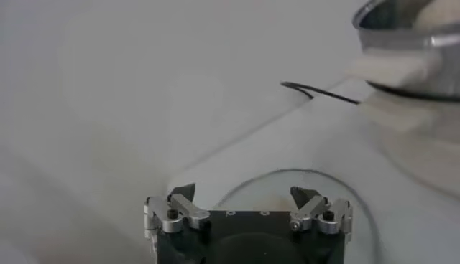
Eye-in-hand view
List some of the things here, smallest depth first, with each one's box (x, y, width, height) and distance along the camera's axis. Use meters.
1. metal pot: [351, 0, 109, 101]; 0.228 m
2. black wire: [367, 82, 93, 21]; 0.243 m
3. black wire: [280, 82, 81, 23]; 0.581 m

